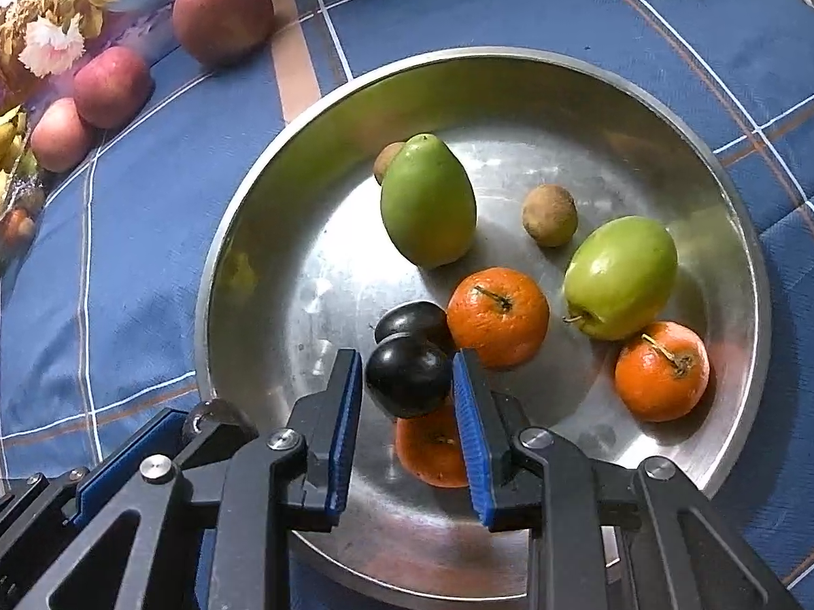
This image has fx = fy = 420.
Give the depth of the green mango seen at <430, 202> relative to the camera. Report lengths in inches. 5.8 inches.
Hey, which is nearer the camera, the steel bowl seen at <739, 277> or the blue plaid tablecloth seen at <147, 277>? The steel bowl.
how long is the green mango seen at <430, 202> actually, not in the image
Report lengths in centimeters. 5.2 centimeters.
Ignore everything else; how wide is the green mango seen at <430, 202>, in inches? 1.4 inches.
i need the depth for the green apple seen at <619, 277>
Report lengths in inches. 4.9 inches.
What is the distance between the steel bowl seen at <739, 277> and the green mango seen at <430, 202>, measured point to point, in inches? 4.9 inches.
